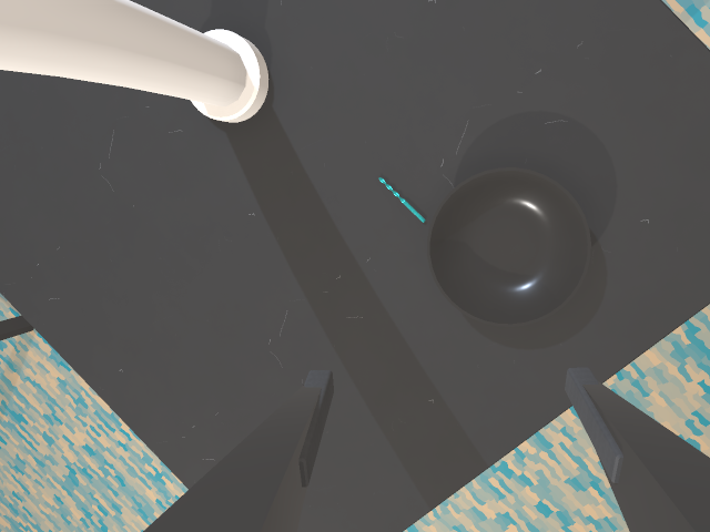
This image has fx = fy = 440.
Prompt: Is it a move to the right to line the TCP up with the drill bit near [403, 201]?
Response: No.

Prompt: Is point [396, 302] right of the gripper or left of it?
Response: Left.

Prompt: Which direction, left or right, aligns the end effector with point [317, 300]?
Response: Left.

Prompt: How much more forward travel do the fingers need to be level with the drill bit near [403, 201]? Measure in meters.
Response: 0.346 meters.

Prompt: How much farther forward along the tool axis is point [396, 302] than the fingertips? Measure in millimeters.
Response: 332 millimeters.

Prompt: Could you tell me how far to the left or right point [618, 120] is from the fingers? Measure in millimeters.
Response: 179 millimeters to the right.

